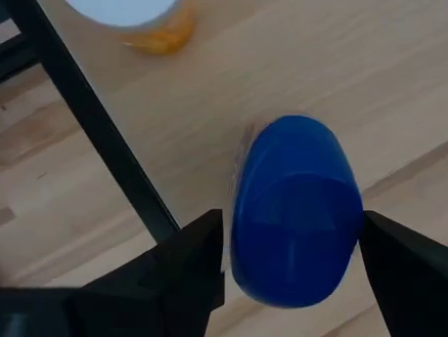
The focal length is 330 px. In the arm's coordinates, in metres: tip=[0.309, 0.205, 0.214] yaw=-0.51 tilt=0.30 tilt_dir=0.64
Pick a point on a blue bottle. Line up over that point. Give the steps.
Blue bottle: pixel (296, 209)
Going straight down, the gripper lands at: (297, 228)
Offset right in the picture ≈ -0.003 m
Offset up in the picture ≈ 0.009 m
Picture right, in the arm's axes = (cos(yaw), sin(yaw)) = (cos(-0.51), sin(-0.51)) = (0.873, -0.488)
Picture up, in the arm's axes = (-sin(yaw), cos(yaw)) = (0.488, 0.873)
Move = offset right * picture right + offset up * picture up = -0.003 * (0.873, -0.488) + 0.009 * (0.488, 0.873) = (0.002, 0.009) m
Goal = tip + move = (0.309, 0.205) + (0.002, 0.009) = (0.311, 0.214) m
Length of the move = sqrt(0.002^2 + 0.009^2) = 0.009 m
Lined up before the move (within 0.02 m)? 0.009 < 0.02, so yes
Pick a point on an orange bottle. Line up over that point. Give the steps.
Orange bottle: pixel (147, 12)
Going straight down, the gripper lands at: (297, 228)
Offset right in the picture ≈ -0.047 m
Offset up in the picture ≈ 0.069 m
Picture right, in the arm's axes = (cos(yaw), sin(yaw)) = (cos(-0.51), sin(-0.51)) = (0.873, -0.488)
Picture up, in the arm's axes = (-sin(yaw), cos(yaw)) = (0.488, 0.873)
Move = offset right * picture right + offset up * picture up = -0.047 * (0.873, -0.488) + 0.069 * (0.488, 0.873) = (-0.007, 0.083) m
Goal = tip + move = (0.309, 0.205) + (-0.007, 0.083) = (0.302, 0.288) m
Length of the move = sqrt((-0.007)^2 + 0.083^2) = 0.083 m
Lined up before the move (within 0.02 m)? 0.083 >= 0.02, so no
